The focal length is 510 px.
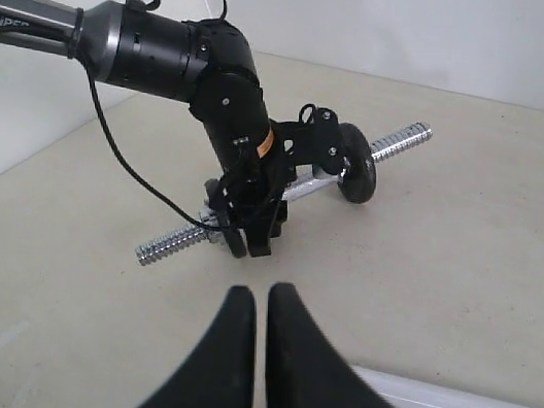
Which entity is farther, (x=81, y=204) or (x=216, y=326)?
(x=81, y=204)

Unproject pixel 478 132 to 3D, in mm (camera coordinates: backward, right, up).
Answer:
(-646, 260, 91)

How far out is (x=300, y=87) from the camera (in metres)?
0.86

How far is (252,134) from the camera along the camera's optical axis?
1.329 ft

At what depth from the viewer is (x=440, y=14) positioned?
2.180 ft

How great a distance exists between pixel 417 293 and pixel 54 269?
0.44 meters

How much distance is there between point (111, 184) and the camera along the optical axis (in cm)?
75.9

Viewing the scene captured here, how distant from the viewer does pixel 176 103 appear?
0.93 meters

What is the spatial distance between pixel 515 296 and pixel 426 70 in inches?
15.50

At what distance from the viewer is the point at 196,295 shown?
0.55 meters

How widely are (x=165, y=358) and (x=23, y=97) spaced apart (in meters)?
0.54

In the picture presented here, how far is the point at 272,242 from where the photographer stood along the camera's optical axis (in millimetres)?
584

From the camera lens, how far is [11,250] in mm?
687

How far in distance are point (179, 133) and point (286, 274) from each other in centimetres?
38.9

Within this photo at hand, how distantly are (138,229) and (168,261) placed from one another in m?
0.09

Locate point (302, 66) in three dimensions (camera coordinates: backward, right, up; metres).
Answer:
(-0.922, 0.056, 0.252)

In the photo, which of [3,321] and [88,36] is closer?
[88,36]

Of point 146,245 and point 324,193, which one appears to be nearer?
point 146,245

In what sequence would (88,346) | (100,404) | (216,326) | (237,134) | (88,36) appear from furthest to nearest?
(88,346) > (100,404) > (237,134) > (88,36) > (216,326)

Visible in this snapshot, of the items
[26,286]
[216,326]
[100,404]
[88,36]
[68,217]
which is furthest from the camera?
[68,217]

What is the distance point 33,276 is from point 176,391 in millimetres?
629

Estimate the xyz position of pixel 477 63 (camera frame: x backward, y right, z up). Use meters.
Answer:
(-0.669, 0.269, 0.185)

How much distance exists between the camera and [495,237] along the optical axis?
0.51m
